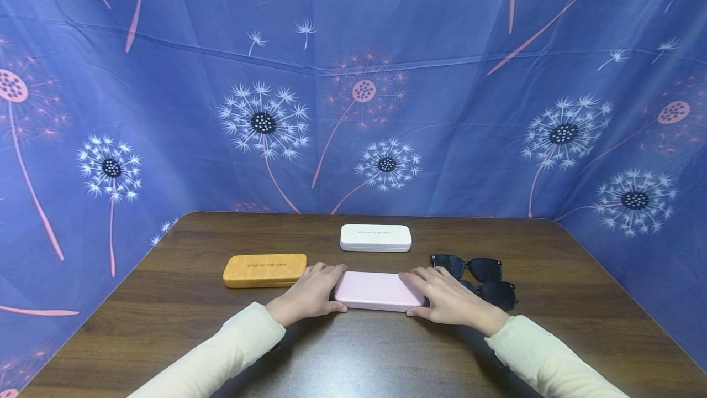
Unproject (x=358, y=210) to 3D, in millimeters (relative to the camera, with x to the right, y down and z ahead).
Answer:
(31, 32, 691)

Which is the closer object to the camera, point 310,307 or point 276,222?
point 310,307

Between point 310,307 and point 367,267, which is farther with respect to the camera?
point 367,267

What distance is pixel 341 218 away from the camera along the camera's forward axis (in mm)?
704

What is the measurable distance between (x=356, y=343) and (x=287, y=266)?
200 mm

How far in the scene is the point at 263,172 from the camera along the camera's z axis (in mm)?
604

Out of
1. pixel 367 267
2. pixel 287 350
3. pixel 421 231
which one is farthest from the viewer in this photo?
pixel 421 231

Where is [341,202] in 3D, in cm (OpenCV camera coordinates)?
(-1.5, 0.9, 67.0)

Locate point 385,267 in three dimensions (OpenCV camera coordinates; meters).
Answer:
(0.081, 0.158, 0.537)

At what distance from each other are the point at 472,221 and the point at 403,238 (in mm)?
229

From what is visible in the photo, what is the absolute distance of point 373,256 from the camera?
0.584m

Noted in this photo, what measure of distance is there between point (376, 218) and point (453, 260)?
0.229 meters

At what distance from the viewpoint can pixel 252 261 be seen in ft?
1.716

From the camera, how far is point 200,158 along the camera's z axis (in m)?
0.577

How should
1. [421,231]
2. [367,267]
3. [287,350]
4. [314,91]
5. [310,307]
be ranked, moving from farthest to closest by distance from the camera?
[421,231]
[367,267]
[314,91]
[287,350]
[310,307]

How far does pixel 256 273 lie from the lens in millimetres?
497

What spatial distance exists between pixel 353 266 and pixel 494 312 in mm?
265

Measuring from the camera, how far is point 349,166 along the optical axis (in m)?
0.582

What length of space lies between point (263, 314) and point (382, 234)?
32.2cm

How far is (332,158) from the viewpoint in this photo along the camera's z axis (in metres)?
0.570

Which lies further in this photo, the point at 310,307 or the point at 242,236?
the point at 242,236

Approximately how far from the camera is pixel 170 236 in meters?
0.641

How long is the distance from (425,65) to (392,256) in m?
0.424
